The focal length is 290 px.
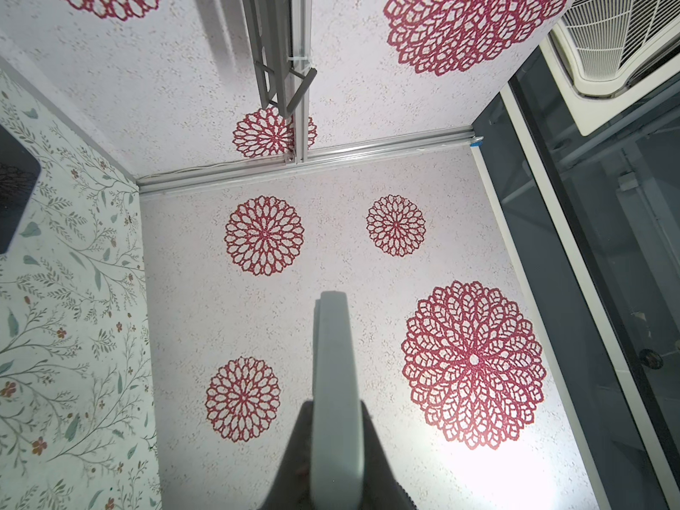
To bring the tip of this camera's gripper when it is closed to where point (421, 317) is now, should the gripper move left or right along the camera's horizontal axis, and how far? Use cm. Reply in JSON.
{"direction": "right", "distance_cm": 21.6}

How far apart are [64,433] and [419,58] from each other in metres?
0.82

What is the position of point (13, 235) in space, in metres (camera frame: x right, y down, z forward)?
(-0.391, -0.022, 0.330)

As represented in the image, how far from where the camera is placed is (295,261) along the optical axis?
757 mm

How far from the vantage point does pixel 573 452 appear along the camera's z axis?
72.8cm

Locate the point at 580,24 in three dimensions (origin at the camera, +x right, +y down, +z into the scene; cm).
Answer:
(130.1, -116.3, 157.1)

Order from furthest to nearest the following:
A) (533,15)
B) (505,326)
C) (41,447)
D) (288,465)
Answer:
(505,326), (533,15), (41,447), (288,465)

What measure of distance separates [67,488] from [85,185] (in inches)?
17.02

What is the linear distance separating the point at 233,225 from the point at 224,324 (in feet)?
0.79

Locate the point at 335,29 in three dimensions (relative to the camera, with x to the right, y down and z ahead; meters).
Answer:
(-0.009, -0.361, 0.486)

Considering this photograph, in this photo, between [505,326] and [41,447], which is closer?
[41,447]

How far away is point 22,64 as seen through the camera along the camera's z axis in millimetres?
406

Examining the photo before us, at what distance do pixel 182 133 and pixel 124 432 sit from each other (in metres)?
0.56

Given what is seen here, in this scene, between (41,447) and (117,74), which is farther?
(117,74)

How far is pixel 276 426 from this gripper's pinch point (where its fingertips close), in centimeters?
66.7

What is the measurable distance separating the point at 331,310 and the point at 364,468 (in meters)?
0.04

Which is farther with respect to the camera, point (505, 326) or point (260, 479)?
point (505, 326)

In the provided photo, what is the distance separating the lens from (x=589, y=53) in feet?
5.17

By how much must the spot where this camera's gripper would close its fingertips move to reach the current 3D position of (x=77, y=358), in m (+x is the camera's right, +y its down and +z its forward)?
(-0.379, 0.091, 0.312)

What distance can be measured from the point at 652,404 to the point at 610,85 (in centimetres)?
161.3

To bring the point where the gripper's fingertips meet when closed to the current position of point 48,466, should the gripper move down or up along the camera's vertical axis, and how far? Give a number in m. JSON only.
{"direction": "down", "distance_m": 0.187}

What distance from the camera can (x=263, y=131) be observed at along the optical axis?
68.5 centimetres

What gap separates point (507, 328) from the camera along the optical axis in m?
0.78

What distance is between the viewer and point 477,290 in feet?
2.62

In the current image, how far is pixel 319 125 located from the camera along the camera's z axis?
2.323 feet

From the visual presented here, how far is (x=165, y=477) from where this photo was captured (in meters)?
0.61

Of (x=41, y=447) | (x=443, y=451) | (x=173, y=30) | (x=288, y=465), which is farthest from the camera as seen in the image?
(x=443, y=451)
